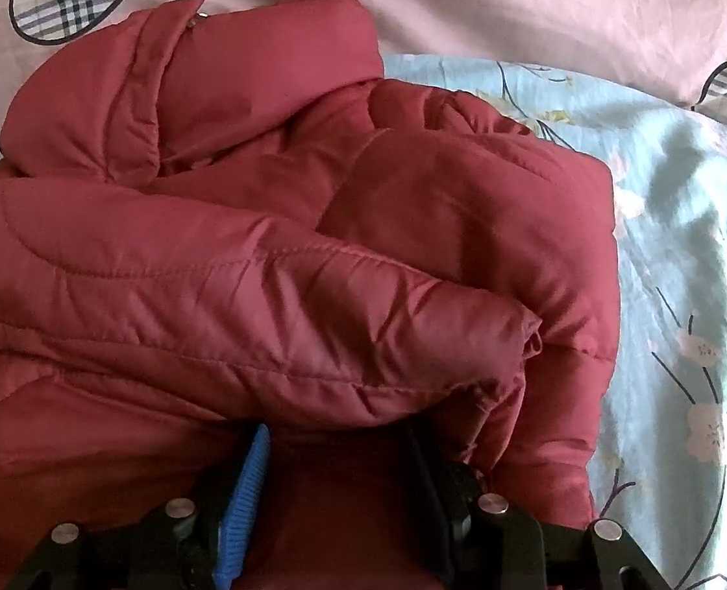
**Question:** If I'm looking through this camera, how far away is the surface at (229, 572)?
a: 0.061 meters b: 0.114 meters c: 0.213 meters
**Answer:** a: 0.061 meters

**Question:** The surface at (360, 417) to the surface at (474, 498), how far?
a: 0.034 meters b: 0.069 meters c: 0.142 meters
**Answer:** a: 0.034 meters

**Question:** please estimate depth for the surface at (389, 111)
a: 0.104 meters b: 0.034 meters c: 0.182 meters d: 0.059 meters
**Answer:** c: 0.182 meters

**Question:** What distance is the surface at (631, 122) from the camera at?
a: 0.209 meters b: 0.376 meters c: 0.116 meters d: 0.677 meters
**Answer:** a: 0.209 meters

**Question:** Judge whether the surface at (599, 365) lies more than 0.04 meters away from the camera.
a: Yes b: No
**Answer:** a: Yes

